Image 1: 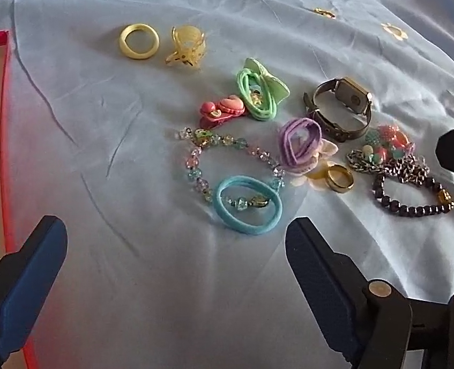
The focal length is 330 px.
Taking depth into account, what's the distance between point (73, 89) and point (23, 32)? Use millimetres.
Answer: ~114 mm
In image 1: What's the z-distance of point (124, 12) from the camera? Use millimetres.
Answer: ~283 mm
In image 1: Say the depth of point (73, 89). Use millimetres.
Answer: ~236 mm
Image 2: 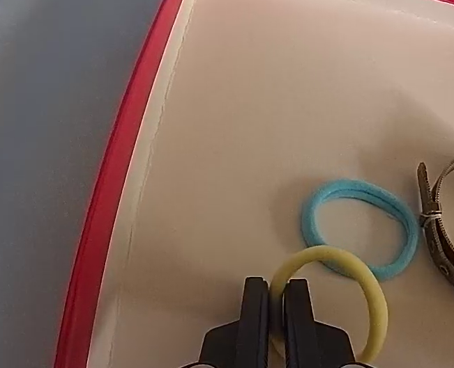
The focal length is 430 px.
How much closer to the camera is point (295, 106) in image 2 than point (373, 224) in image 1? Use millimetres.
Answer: 44 mm
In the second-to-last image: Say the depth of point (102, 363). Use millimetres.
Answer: ~136 mm
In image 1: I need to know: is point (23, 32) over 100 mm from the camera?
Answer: yes
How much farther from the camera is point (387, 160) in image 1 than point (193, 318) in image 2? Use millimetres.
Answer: 125 mm
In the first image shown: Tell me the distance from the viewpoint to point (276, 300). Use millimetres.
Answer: ~167 mm
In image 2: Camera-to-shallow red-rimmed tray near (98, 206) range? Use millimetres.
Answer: ~112 mm
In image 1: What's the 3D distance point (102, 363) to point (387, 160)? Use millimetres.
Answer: ~244 mm
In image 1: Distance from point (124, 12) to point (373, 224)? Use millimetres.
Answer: ~290 mm
